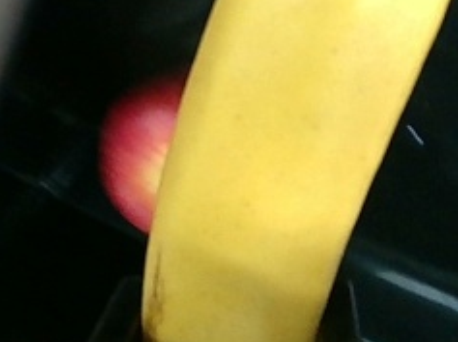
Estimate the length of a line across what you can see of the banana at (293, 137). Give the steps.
Actual size ≈ 3.5 cm
Edge pixels: (180, 103), (379, 164)
Apparent size = √((379 − 180)² + (164 − 103)²) = 208 px
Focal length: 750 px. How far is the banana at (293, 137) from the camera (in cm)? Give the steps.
Depth = focal length × actual size ÷ apparent size = 750 × 3.5 ÷ 208 = 12.6 cm
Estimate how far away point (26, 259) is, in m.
0.334
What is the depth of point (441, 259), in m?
0.363
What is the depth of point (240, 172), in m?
0.122
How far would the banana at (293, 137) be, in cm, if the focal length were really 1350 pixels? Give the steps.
Depth = focal length × actual size ÷ apparent size = 1350 × 3.5 ÷ 208 = 22.7 cm
